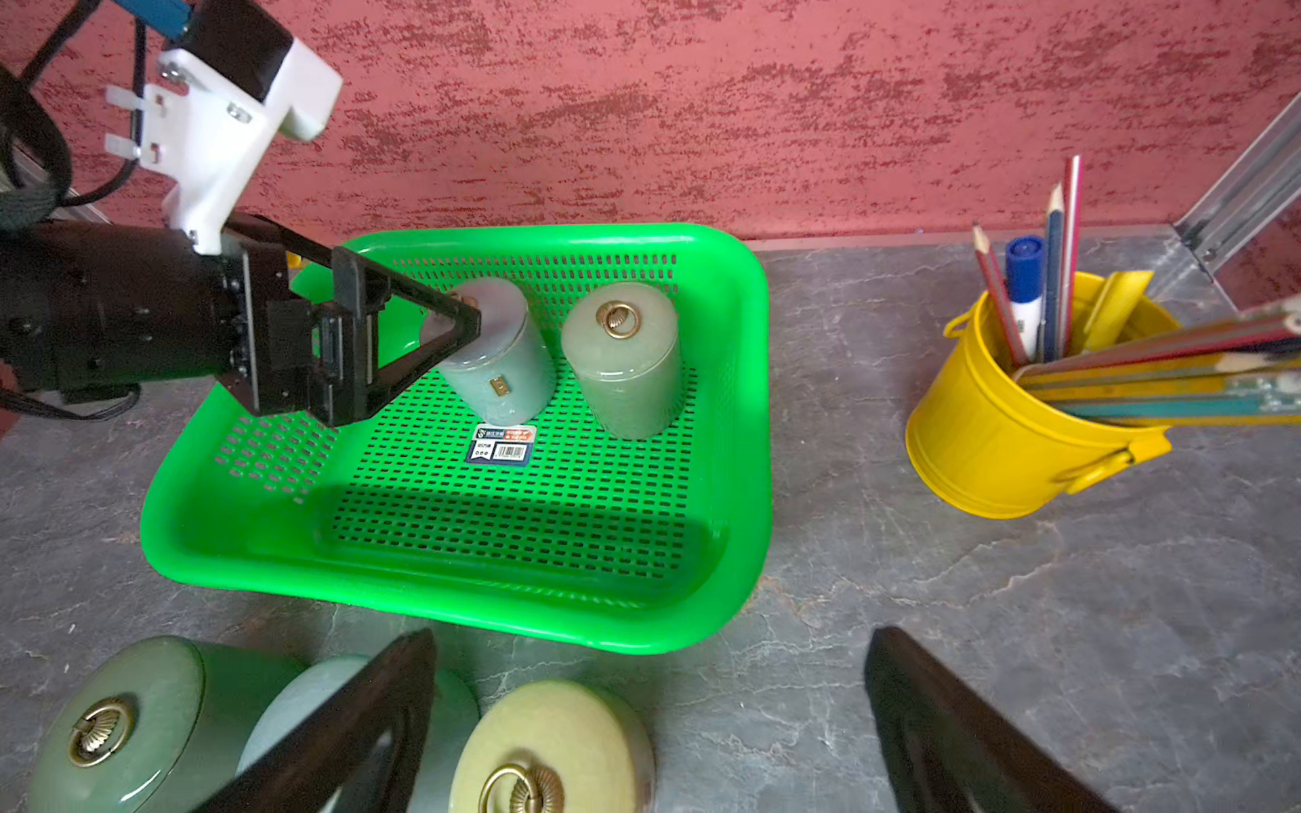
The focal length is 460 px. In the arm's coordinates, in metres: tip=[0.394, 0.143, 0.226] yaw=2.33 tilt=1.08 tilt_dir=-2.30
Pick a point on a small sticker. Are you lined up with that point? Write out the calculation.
Small sticker: pixel (501, 442)
Where the gripper would land if lowered vertically: (700, 711)
Offset right in the picture ≈ -0.151 m
Offset up in the picture ≈ 0.174 m
Picture right, in the arm's axes = (cos(yaw), sin(yaw)) = (cos(2.33), sin(2.33)) = (-0.688, 0.725)
Picture up, in the arm's axes = (-sin(yaw), cos(yaw)) = (-0.725, -0.688)
Move = offset right × picture right + offset up × picture up = -0.151 × (-0.688, 0.725) + 0.174 × (-0.725, -0.688) = (-0.022, -0.229) m
Target = tip + move = (0.394, 0.143) + (-0.022, -0.229) = (0.372, -0.086) m
Length of the move = √((-0.022)² + (-0.229)²) = 0.230 m
Lined up (within 0.02 m)? 0.230 ≥ 0.02, so no
